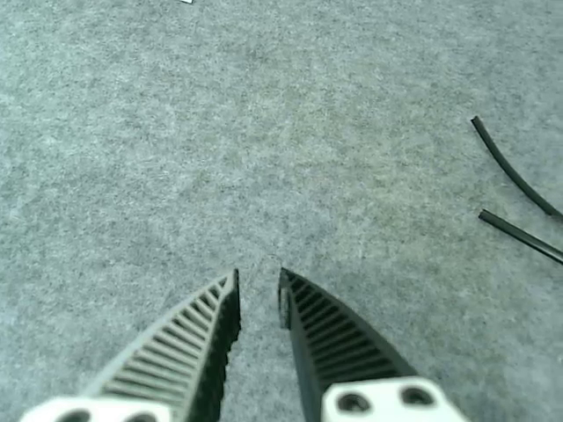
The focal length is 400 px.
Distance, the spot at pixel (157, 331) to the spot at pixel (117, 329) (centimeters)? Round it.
Around 11 centimeters.
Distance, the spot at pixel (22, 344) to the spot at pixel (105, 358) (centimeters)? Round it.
Around 4 centimeters.
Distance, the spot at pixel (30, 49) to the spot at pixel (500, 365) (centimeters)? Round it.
Around 33 centimeters.
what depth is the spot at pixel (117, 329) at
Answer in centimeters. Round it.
Maybe 19 centimeters.
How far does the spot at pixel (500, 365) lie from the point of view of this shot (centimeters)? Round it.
Somewhere near 19 centimeters.
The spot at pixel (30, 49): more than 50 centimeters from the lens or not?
Nope
